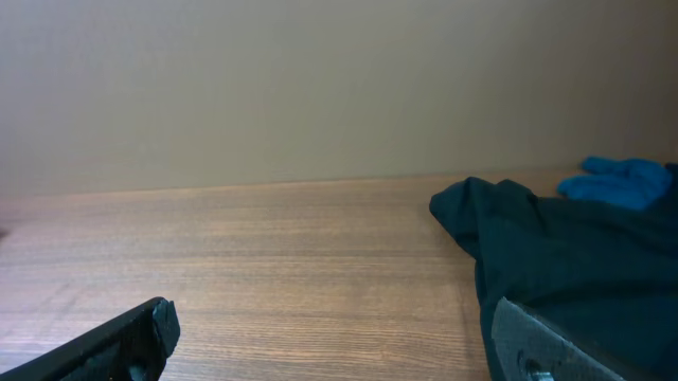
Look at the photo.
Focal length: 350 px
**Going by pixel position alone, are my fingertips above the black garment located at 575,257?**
no

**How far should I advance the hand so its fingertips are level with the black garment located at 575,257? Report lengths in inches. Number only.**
8

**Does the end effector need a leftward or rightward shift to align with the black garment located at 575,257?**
right

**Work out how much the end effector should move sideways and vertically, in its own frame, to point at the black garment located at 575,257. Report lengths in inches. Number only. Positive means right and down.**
(9, 5)

